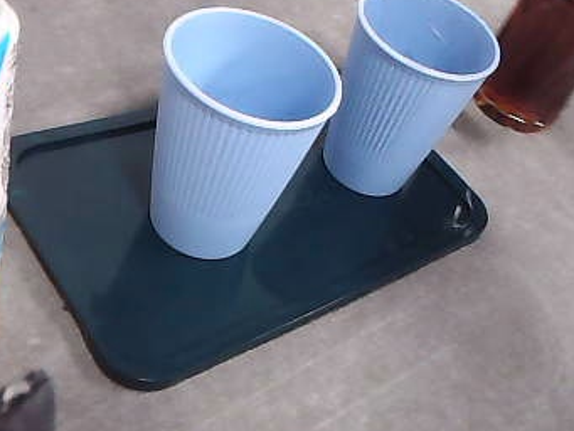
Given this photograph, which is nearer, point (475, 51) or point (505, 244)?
point (475, 51)

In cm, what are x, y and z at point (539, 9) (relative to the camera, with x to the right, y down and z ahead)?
(15.4, -12.6, 45.9)

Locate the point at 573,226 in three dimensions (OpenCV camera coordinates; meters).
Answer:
(0.197, 0.008, 0.519)

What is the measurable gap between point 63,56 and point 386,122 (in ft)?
0.677

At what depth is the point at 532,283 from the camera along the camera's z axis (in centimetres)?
46.8

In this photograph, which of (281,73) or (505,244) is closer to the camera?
(281,73)

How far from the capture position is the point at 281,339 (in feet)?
1.271

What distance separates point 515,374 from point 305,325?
12.1 cm

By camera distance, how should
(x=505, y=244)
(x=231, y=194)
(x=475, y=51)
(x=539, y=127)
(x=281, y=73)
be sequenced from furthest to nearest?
(x=539, y=127) > (x=505, y=244) > (x=475, y=51) > (x=281, y=73) > (x=231, y=194)

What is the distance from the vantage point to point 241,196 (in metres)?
0.358

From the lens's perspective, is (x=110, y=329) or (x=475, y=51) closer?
(x=110, y=329)

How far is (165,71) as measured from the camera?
0.331 metres

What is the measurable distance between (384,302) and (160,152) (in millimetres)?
150

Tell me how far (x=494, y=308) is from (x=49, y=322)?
24.6 cm

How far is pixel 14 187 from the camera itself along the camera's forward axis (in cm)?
39.6

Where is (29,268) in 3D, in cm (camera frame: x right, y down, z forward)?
(-12.2, 2.5, 37.1)

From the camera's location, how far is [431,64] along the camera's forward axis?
45.6cm

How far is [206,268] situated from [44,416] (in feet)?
0.902

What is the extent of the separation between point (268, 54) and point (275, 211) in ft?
0.319

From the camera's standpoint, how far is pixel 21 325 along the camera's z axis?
35.1 cm

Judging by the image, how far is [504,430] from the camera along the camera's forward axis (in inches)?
15.35

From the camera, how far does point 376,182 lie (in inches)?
18.20

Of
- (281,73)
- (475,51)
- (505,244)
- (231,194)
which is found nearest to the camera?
(231,194)
